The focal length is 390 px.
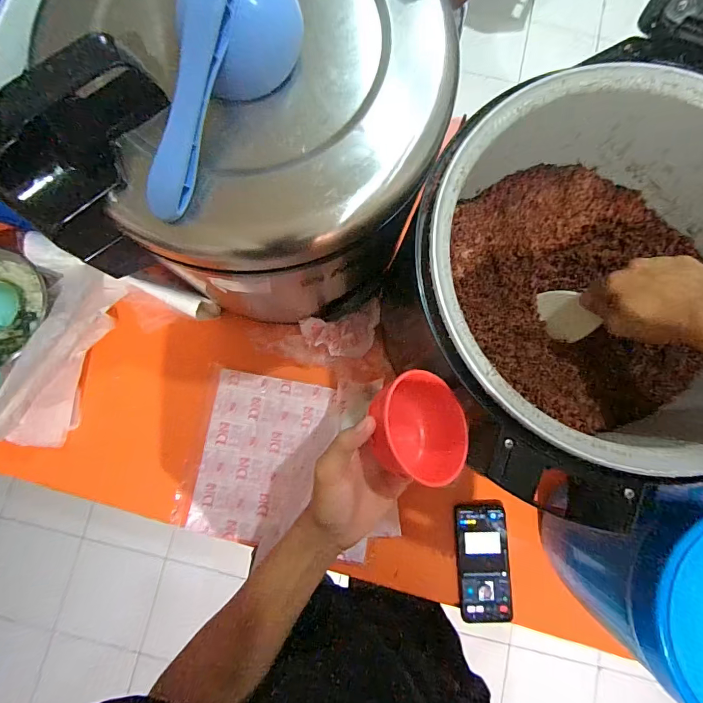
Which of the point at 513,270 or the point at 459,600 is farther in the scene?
the point at 459,600

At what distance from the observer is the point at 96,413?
668 mm

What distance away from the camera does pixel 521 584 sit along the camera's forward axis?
1.604 metres

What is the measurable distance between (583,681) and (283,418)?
1.662 metres

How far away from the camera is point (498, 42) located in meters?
1.556

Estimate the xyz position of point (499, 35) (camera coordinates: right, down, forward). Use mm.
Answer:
(594, -1285, 1543)

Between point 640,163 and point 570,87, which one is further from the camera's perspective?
point 640,163

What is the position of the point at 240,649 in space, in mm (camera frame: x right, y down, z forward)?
(-97, 252, 342)

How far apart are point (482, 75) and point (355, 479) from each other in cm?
187.2

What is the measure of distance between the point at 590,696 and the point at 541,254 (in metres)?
1.746

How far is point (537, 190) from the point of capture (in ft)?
1.589

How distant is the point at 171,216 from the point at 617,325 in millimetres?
422

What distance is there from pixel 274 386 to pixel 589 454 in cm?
44.6

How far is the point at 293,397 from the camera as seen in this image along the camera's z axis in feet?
2.080

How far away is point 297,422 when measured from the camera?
63.1 centimetres

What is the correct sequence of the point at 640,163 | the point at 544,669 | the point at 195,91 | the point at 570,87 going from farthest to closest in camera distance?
1. the point at 544,669
2. the point at 640,163
3. the point at 570,87
4. the point at 195,91

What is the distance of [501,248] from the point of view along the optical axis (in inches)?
20.07

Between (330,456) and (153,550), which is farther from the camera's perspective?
(153,550)

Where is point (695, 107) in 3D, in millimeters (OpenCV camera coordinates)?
(324, -234, 376)

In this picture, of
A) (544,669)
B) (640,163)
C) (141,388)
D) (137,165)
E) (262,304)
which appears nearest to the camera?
(137,165)

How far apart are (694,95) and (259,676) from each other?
64.7 cm

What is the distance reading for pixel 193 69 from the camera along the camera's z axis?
25.0 cm

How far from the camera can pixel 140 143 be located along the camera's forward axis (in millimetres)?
299
